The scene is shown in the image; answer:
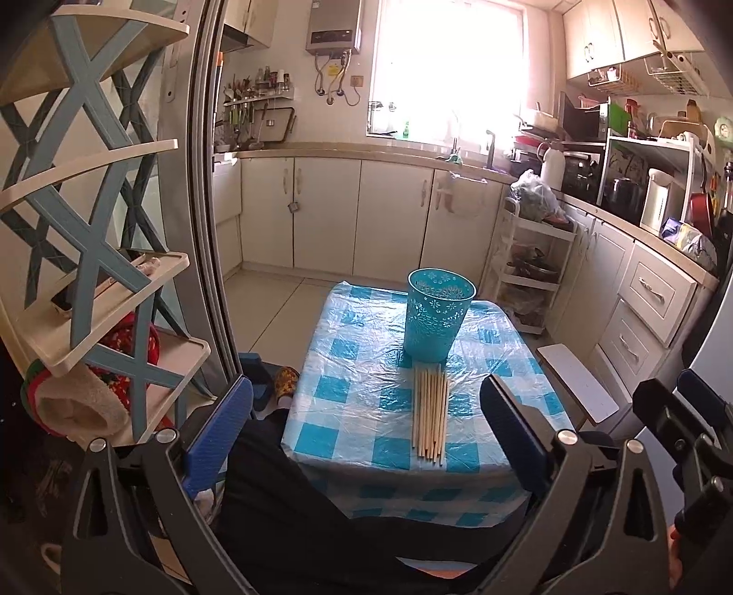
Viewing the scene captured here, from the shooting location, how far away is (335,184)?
1.389m

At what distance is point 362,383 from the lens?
493mm

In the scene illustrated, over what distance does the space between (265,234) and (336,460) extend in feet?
4.876

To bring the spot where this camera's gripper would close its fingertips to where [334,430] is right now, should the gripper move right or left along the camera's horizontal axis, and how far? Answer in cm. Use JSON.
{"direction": "left", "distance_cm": 4.6}

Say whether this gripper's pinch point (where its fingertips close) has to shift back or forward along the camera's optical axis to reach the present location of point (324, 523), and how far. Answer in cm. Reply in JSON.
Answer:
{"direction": "forward", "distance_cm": 14.0}

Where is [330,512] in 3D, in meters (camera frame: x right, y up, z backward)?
(-0.045, -0.287, -0.293)

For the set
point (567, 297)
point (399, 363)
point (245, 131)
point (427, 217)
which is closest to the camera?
point (399, 363)

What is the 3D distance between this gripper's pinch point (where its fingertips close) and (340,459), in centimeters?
29.4

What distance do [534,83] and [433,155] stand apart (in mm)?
992

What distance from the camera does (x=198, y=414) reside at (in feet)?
0.253

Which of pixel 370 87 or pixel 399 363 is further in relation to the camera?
pixel 370 87

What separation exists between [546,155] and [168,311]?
5.729 feet

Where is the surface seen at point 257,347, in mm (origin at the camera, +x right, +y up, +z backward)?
(-474, -219, -1169)

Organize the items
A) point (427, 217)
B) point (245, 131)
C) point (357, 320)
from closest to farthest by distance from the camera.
point (357, 320) < point (427, 217) < point (245, 131)

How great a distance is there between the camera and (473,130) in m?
1.596

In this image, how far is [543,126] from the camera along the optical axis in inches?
48.13

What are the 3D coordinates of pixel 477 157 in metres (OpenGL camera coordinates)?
(0.769, 0.958, -1.650)

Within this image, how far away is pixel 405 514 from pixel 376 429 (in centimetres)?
22.4

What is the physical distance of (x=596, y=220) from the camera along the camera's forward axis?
0.891 m

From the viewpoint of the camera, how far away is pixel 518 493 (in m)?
0.365

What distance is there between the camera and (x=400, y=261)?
154.7 centimetres

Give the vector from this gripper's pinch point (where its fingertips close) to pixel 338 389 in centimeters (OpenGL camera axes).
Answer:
(-4.6, -12.6, -34.3)

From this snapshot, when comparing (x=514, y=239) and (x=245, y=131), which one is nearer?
(x=514, y=239)

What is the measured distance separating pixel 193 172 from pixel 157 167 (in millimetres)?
74

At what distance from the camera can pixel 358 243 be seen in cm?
153.4

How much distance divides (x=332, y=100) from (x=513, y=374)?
1.920 meters

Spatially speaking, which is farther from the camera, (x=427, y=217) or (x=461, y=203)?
(x=427, y=217)
